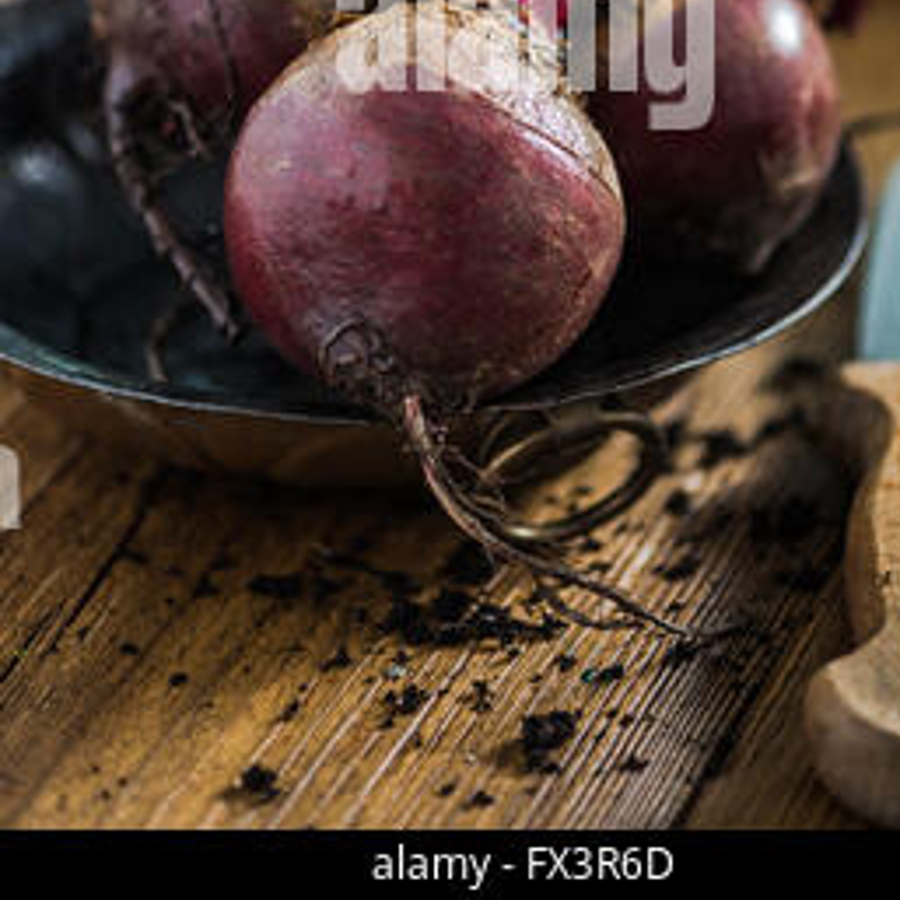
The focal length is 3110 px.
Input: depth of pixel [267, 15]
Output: 0.563 m
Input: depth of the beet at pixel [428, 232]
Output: 0.517 m
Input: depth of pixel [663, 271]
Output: 0.590 m
